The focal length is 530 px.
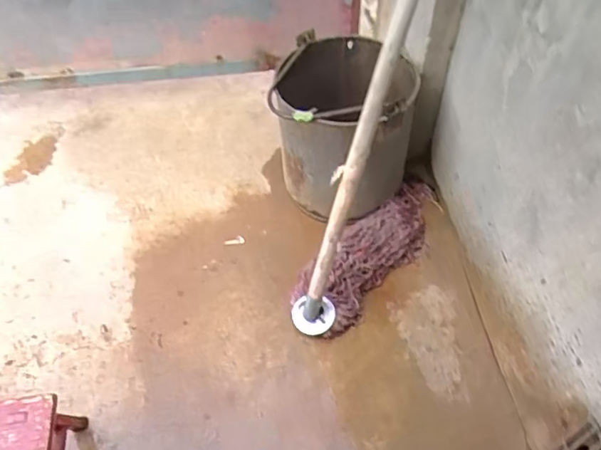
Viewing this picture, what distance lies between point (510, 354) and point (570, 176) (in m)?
0.331

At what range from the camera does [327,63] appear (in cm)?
102.7

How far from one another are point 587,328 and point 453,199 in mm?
412

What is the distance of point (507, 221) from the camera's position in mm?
827

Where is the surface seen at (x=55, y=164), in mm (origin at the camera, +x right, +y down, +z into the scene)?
(-552, -136, 1182)

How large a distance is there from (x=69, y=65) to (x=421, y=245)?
0.875m

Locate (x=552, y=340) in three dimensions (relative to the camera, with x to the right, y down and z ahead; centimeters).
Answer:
(35.3, 16.2, 73.4)

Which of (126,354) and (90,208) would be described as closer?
(126,354)

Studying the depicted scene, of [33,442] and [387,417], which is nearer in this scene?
[33,442]

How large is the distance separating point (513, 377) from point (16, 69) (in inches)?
47.02

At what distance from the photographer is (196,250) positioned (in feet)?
3.404

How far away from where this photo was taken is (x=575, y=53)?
2.019ft

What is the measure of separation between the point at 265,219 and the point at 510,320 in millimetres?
504

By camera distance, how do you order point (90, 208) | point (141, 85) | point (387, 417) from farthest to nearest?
point (141, 85), point (90, 208), point (387, 417)

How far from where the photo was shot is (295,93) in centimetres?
106.4

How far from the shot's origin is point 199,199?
113.9cm

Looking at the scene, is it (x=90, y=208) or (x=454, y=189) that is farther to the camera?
(x=90, y=208)

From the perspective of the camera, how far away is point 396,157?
97.0 centimetres

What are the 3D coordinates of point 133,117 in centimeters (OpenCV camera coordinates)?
(-40.3, -26.0, 126.6)

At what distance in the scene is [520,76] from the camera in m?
0.742

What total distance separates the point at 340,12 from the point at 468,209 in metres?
0.519

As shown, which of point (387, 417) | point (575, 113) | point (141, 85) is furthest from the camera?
point (141, 85)

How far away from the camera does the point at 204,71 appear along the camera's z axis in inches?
48.33
